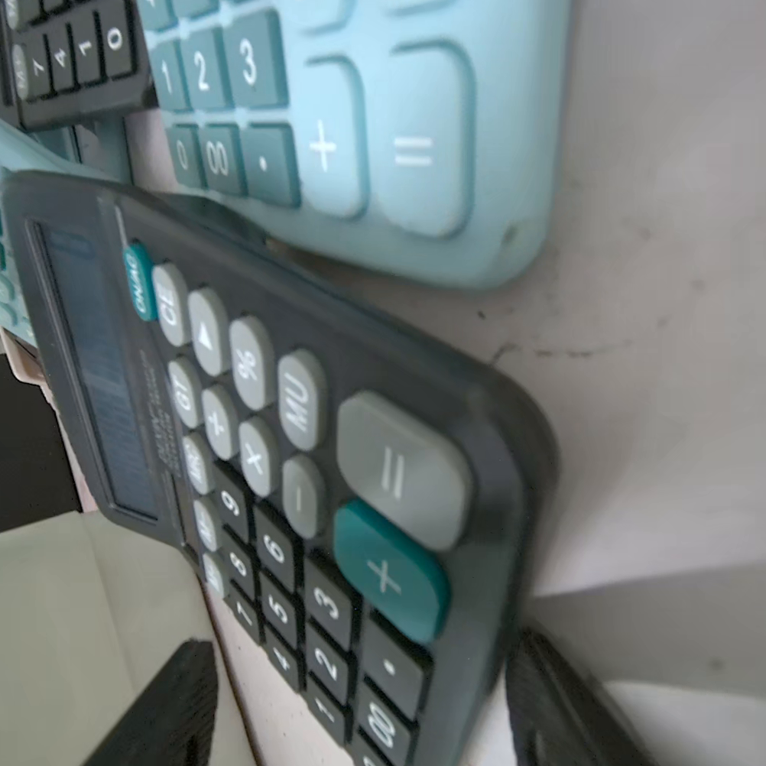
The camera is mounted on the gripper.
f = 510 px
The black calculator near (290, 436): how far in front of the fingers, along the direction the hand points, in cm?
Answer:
about 1.5 centimetres
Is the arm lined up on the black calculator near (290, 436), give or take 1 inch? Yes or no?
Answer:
no
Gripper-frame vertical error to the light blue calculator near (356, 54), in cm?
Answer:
up by 9.3 centimetres
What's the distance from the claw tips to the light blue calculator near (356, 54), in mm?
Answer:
about 97 millimetres
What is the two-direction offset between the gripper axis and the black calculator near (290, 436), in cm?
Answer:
left by 1.3 centimetres, up by 3.7 centimetres
